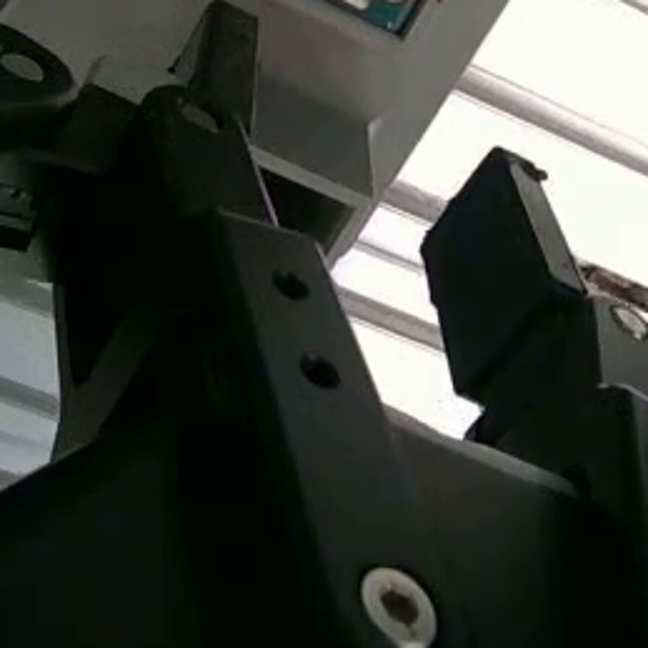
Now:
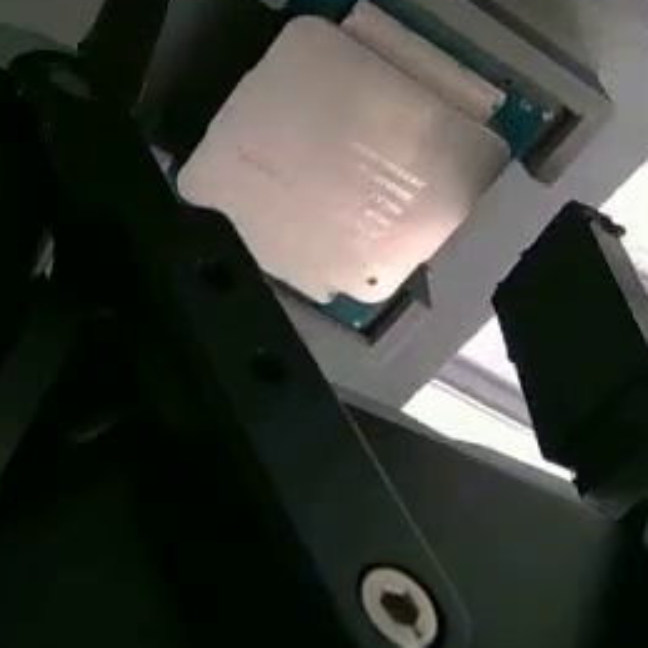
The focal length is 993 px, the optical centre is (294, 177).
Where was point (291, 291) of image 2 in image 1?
[336, 1]
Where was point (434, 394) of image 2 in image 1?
[454, 102]
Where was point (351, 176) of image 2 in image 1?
out of view
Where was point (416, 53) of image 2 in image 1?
out of view
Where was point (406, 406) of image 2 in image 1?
[440, 120]
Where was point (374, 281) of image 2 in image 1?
out of view
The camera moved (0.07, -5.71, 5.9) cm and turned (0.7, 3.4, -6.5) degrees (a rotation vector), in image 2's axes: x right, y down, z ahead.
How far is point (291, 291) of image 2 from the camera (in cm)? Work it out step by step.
Match in image 1: (336, 1)
Lens distortion: small
Without the rotation = (336, 1) rotated by (-0.7, -3.4, 6.5) degrees = (296, 16)
Shift in y = 16 - 291 = -275 px
Pixels from centre = 16 - 177 = -161 px
Depth = (focal length · move down - pixels from centre · move ahead) / shift = (993 · (-5.71) - (-161) · 5.9) / (-275) = (-5670.03 - (-949.9)) / (-275) = -4720.13 / (-275) = 17.2 cm
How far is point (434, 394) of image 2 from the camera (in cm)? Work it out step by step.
Match in image 1: (454, 102)
Lens distortion: small
Without the rotation = (454, 102) rotated by (-0.7, -3.4, 6.5) degrees = (401, 130)
Shift in y = 130 - 394 = -264 px
Pixels from centre = 130 - 177 = -47 px
Depth = (focal length · move down - pixels from centre · move ahead) / shift = (993 · (-5.71) - (-47) · 5.9) / (-264) = (-5670.03 - (-277.3)) / (-264) = -5392.73 / (-264) = 20.4 cm
